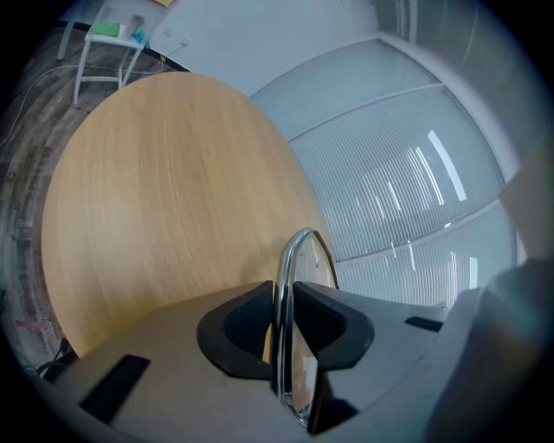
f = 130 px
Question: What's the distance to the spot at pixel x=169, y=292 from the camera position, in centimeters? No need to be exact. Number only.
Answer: 8

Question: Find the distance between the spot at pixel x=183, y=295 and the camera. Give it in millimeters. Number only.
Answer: 86

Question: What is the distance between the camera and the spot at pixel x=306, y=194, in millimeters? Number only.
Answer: 581

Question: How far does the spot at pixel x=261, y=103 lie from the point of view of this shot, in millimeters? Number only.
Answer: 1229

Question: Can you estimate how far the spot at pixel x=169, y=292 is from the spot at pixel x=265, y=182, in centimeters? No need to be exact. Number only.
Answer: 25

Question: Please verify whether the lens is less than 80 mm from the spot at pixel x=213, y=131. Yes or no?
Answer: no

